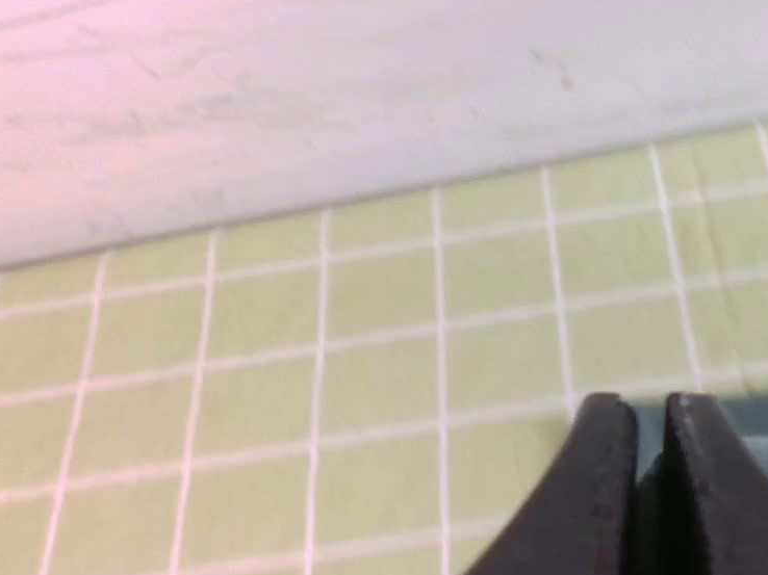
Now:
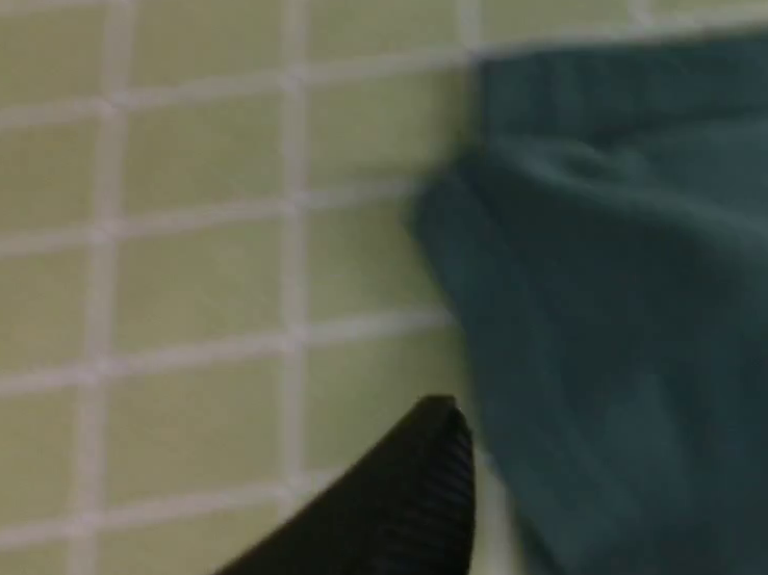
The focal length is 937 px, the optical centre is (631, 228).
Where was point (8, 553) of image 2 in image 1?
out of view
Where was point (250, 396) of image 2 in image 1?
out of view
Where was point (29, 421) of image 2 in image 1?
out of view
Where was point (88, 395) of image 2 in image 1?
out of view
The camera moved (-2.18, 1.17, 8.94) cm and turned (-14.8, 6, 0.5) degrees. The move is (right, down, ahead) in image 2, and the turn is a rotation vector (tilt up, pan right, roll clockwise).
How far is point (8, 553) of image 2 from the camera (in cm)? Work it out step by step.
Same point in image 1: out of view, so can't triangulate
Depth: about 23.9 cm
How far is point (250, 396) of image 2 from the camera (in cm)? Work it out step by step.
Same point in image 1: out of view, so can't triangulate
Depth: about 25.1 cm
